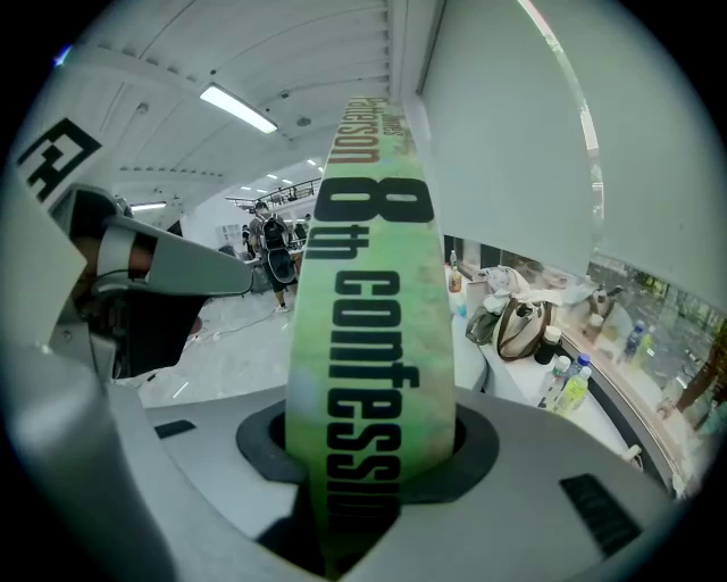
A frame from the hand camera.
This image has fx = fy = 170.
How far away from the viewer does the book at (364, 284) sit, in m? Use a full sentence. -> From the viewpoint of this photo, the book at (364, 284) is 0.066 metres away.
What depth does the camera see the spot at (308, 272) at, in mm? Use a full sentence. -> Looking through the camera, the spot at (308, 272) is about 67 millimetres away.
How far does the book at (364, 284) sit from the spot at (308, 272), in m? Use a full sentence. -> distance from the spot at (308, 272) to the book at (364, 284) is roughly 0.023 metres
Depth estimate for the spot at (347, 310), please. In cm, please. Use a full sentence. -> The spot at (347, 310) lies at roughly 6.3 centimetres from the camera.
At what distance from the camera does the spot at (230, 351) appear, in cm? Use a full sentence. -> The spot at (230, 351) is at a depth of 160.3 centimetres.
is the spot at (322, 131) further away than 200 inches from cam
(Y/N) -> N
